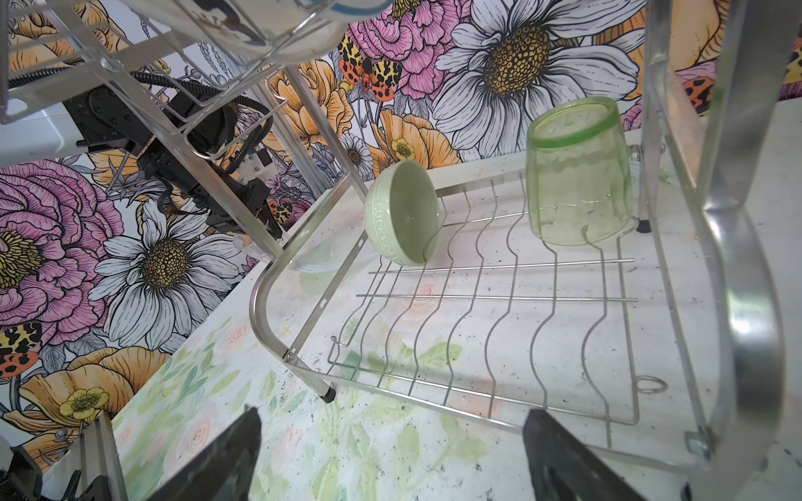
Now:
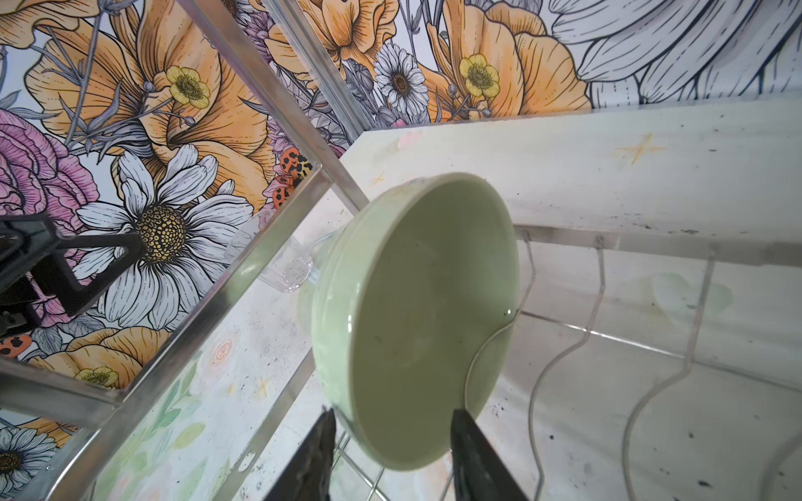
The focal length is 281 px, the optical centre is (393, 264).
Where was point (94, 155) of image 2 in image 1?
[125, 201]
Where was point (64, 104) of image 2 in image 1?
[111, 164]
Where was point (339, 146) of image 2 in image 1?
[307, 201]
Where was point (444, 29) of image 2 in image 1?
[381, 125]
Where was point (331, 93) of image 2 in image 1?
[302, 164]
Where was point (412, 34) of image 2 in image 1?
[362, 128]
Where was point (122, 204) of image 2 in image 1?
[140, 238]
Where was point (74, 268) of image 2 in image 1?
[91, 290]
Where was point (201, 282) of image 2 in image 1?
[194, 306]
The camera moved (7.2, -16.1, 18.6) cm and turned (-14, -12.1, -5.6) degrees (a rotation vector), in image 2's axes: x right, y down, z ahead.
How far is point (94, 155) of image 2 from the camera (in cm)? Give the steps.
Match in image 1: (125, 201)
Lens distortion: small
Corrected for the turn = (125, 201) rotated by (14, 12.1, 5.6) degrees = (212, 118)
Disparity in x = 212 - 94 = 118 px
Pixels from centre = 212 - 393 = -181 px
Depth = (focal length * move right - pixels from centre * move ahead) / disparity = (281 * 7.2 - (-181) * 18.6) / 118 = (2023.2 - (-3366.6)) / 118 = 5389.8 / 118 = 45.7 cm
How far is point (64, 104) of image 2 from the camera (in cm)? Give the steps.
Match in image 1: (111, 164)
Lens distortion: small, but non-square pixels can throw off triangulation
Estimated depth ~ 42.1 cm
